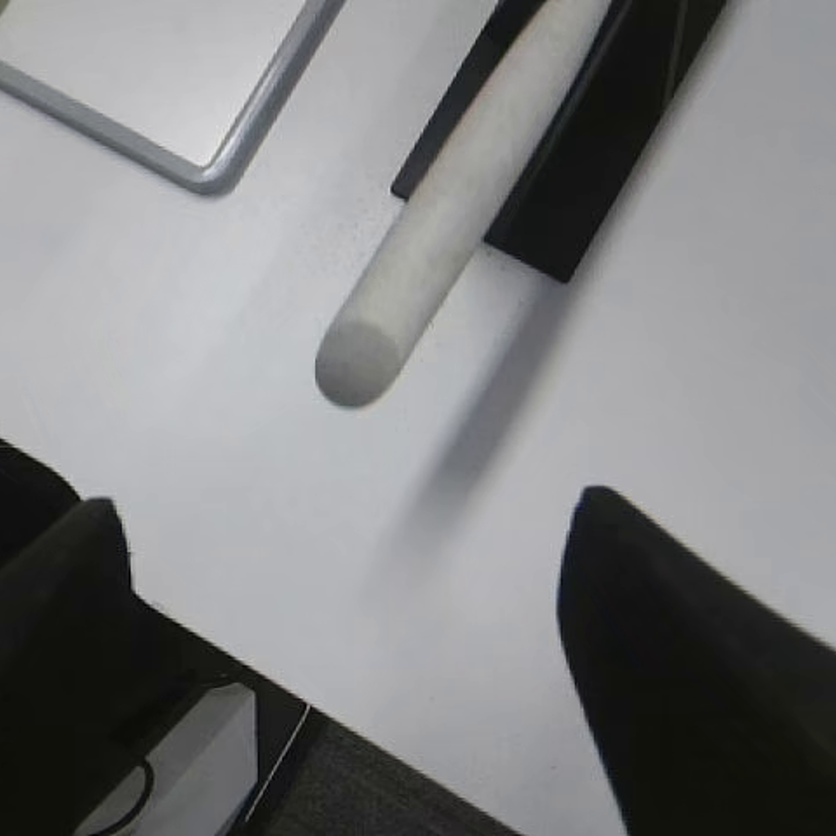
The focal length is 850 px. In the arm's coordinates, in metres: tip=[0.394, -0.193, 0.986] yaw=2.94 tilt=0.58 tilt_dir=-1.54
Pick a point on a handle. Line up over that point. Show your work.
Handle: pixel (432, 239)
Going straight down, the gripper lands at: (417, 527)
Gap right in the image ≈ 0.011 m
Gap up in the image ≈ 0.065 m
Image right, in the arm's axes = (cos(yaw), sin(yaw)) = (cos(2.94), sin(2.94)) = (-0.980, 0.200)
Image up, in the arm's axes = (-sin(yaw), cos(yaw)) = (-0.200, -0.980)
Move = gap right · image right + gap up · image up = 0.011 · (-0.980, 0.200) + 0.065 · (-0.200, -0.980) = (-0.024, -0.062) m
Goal = tip + move = (0.394, -0.193) + (-0.024, -0.062) = (0.370, -0.255) m
Length of the move = √((-0.024)² + (-0.062)²) = 0.066 m
Lined up before the move (within 0.02 m)? 0.066 ≥ 0.02, so no
